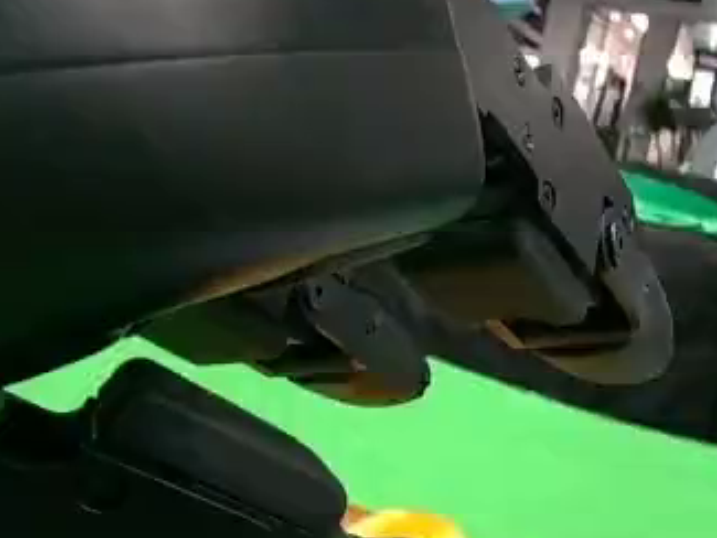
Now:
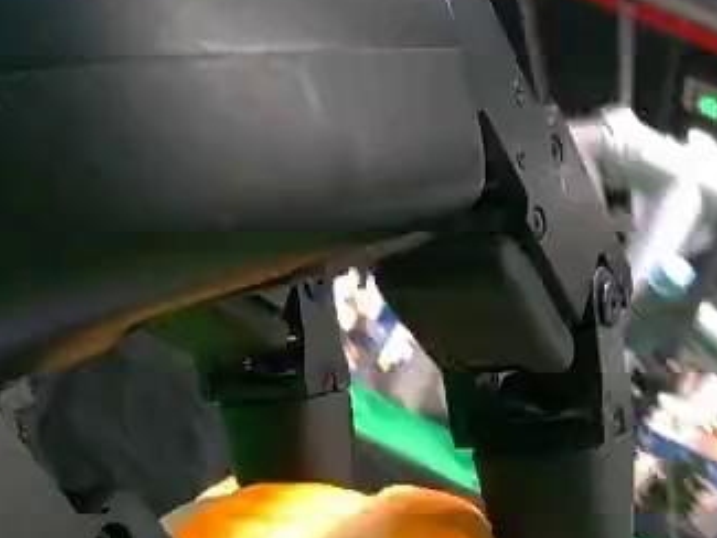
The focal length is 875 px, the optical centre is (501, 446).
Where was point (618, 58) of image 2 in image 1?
out of view
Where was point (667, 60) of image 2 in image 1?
out of view
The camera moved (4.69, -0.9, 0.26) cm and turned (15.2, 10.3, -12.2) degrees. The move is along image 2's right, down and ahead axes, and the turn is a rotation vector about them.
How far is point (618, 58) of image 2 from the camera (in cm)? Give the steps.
Same point in image 1: out of view, so can't triangulate
Depth ≈ 508.4 cm
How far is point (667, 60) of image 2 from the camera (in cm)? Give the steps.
Same point in image 1: out of view, so can't triangulate
Depth ≈ 496.3 cm
